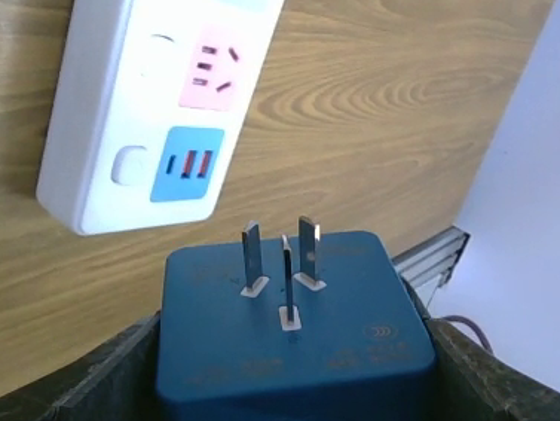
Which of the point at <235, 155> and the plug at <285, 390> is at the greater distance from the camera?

The point at <235, 155>

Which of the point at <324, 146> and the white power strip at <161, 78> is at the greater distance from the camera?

The point at <324, 146>

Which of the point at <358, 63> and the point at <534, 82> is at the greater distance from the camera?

The point at <534, 82>

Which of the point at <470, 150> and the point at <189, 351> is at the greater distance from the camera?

The point at <470, 150>

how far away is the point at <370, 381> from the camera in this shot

Around 11.4 cm

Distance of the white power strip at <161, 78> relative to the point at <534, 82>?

Around 58.7 cm

